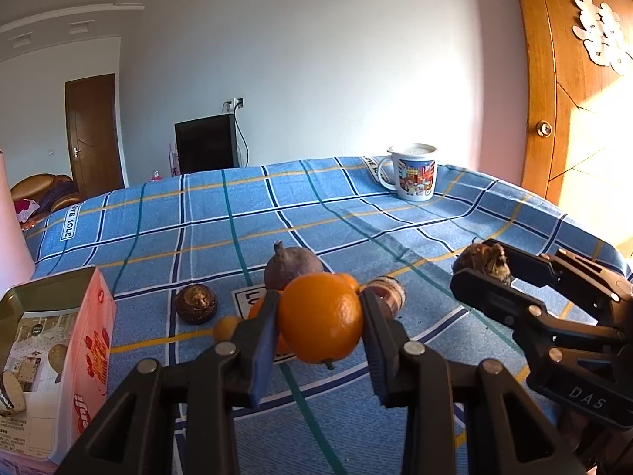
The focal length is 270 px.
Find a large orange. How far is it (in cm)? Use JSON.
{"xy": [321, 317], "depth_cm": 9.4}
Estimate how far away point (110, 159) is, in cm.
314.1
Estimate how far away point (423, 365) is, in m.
0.068
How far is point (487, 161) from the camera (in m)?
0.958
